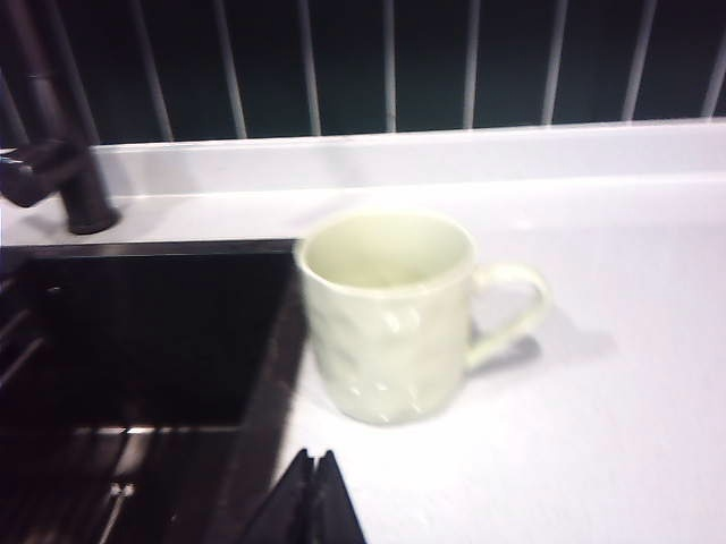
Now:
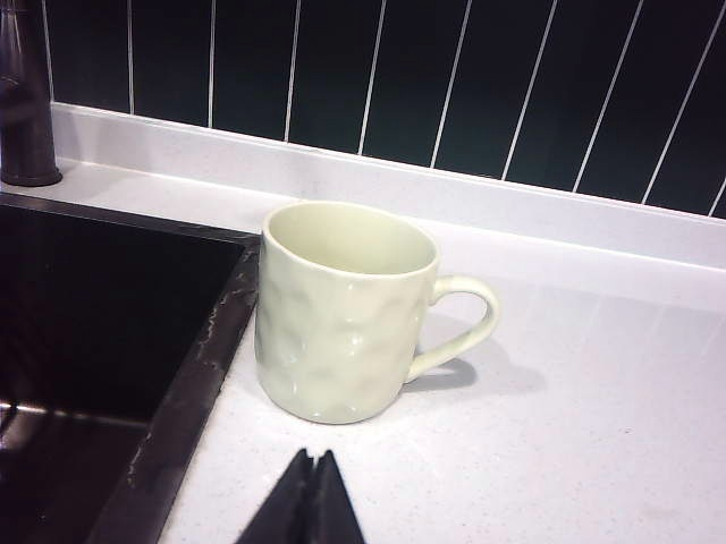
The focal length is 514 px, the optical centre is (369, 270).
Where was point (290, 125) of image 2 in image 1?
[318, 118]
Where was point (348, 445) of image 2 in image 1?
[417, 443]
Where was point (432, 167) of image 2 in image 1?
[470, 128]
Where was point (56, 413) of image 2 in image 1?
[163, 429]
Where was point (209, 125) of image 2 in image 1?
[243, 136]
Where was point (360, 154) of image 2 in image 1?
[393, 132]
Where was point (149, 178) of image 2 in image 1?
[198, 200]
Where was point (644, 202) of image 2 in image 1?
[712, 114]
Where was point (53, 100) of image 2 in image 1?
[100, 144]
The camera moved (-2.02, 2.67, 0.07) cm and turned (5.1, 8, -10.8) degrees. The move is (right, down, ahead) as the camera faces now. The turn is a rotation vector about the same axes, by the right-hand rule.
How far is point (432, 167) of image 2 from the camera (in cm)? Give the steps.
In image 1: (470, 128)
Lens distortion: small
Without the rotation = (470, 128) rotated by (-5.1, -8, 10.8) degrees = (416, 192)
Parallax in y = 192 - 167 = 25 px
Pixels from centre = 192 - 270 = -78 px
Depth = (focal length * move down - pixels from centre * move ahead) / parallax = (514 * 2.67 - (-78) * 0.07) / 25 = (1372.38 - (-5.46)) / 25 = 1377.84 / 25 = 55.1 cm
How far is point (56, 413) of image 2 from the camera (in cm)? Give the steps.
In image 1: (163, 429)
Lens distortion: small
Without the rotation = (163, 429) rotated by (-5.1, -8, 10.8) degrees = (32, 441)
Parallax in y = 441 - 413 = 28 px
Pixels from centre = 441 - 270 = 171 px
Depth = (focal length * move down - pixels from centre * move ahead) / parallax = (514 * 2.67 - 171 * 0.07) / 28 = (1372.38 - 11.97) / 28 = 1360.41 / 28 = 48.6 cm
